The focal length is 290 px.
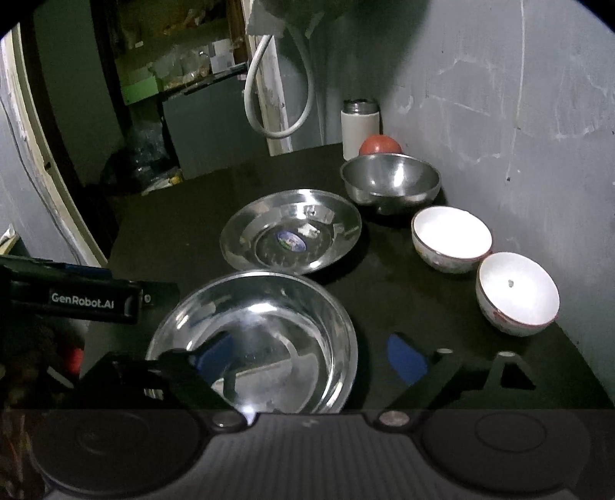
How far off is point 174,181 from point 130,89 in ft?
2.474

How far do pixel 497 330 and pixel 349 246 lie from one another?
16.7 cm

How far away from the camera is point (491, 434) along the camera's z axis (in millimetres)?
42

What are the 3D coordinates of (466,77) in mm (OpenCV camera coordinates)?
(169, -207, 227)

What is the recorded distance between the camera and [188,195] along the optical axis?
1.514ft

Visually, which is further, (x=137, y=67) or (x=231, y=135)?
(x=137, y=67)

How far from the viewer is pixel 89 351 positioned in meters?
0.239

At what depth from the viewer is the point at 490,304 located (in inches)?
7.55

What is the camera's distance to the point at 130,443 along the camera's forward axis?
0.039 m

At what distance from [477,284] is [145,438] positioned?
245 mm

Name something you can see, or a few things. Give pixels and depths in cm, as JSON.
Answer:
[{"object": "sticker", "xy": [292, 242], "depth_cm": 33.2}, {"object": "deep steel plate", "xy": [253, 339], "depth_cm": 23.0}, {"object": "steel bowl", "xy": [390, 180], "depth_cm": 36.3}]

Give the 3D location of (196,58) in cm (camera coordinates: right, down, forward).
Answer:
(-76.6, -137.4, 139.4)

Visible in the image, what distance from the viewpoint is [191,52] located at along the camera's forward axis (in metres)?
1.352

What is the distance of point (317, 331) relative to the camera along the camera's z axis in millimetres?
215

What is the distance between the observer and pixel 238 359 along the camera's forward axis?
218mm

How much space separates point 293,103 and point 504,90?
2.049ft

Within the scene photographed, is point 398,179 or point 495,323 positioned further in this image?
point 398,179

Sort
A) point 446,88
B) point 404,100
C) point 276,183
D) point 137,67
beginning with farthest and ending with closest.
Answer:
point 137,67 > point 276,183 > point 404,100 > point 446,88
